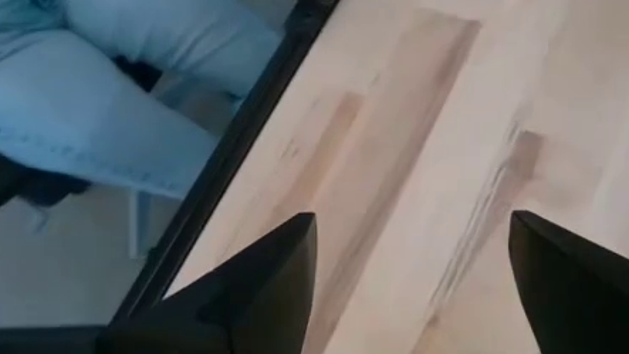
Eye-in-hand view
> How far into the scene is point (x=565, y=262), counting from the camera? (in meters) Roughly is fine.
About 0.08 meters.
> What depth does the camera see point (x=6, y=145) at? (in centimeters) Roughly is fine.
About 53 centimeters.
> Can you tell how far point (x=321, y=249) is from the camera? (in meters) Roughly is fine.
About 0.24 meters.
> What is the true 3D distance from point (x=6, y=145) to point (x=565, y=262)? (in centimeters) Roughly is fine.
About 58 centimeters.
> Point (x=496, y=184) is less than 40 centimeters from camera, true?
Yes.
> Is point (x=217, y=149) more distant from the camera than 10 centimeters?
Yes.
